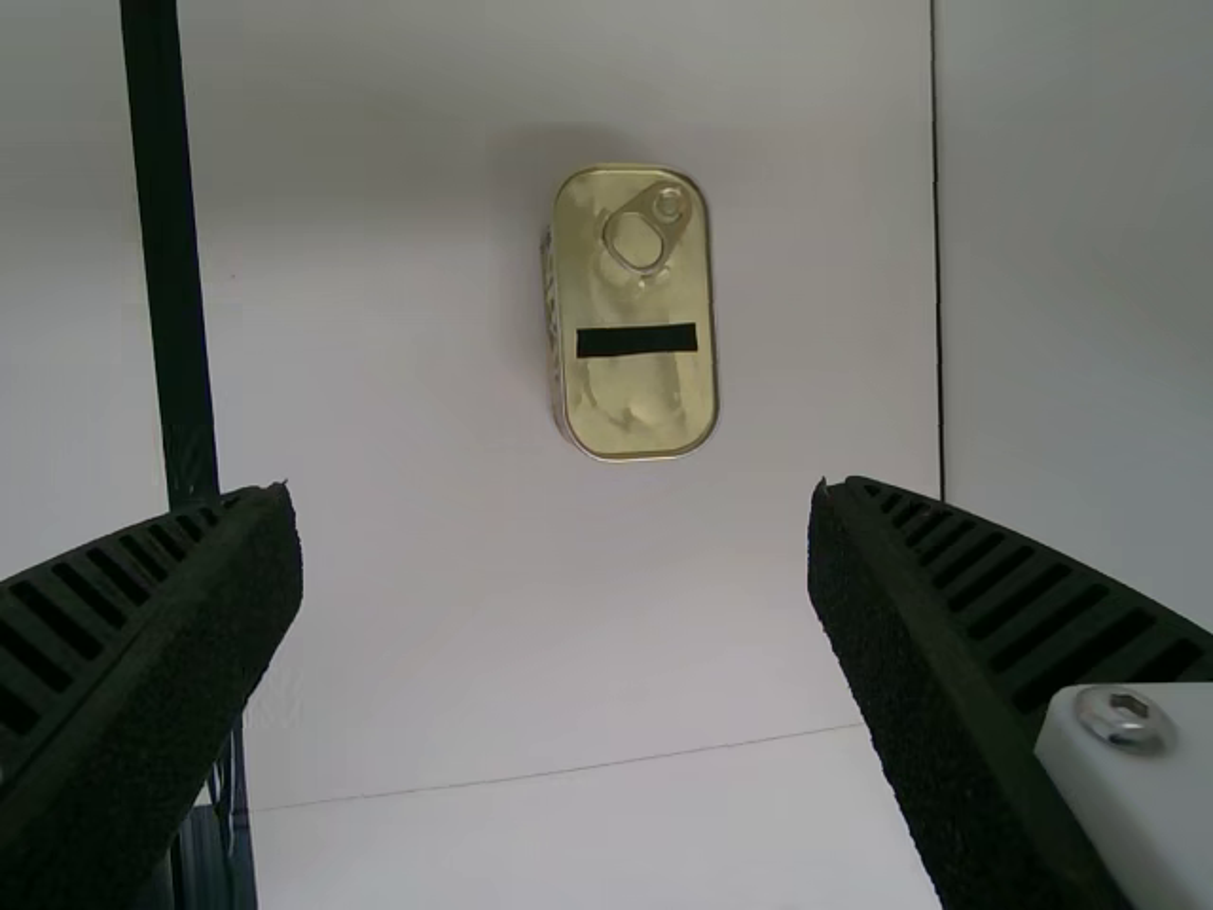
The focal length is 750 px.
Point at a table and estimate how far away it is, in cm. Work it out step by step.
Location: (419, 569)
Edges: (220, 455), (937, 455)
Apparent size = 937 − 220 = 717 px
True size ≈ 29.6 cm
Depth = focal length × true size ÷ apparent size = 750 × 29.6 ÷ 717 = 31.0 cm
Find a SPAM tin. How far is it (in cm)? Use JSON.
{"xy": [637, 408], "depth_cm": 25.7}
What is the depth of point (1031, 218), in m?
0.278
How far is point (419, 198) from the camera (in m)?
0.284
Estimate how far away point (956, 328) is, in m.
0.321
